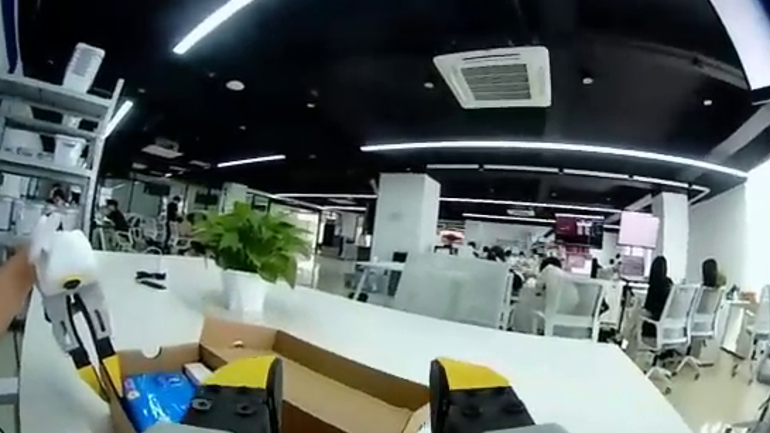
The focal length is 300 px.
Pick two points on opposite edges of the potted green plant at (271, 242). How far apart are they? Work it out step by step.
Actual span ~ 27.1 cm
Edge pixels: (221, 268), (301, 228)
Apparent span = sqrt((301 - 221)**2 + (268 - 228)**2) = 89 px
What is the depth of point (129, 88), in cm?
286.4
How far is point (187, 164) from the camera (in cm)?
500.2
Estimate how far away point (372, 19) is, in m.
1.960
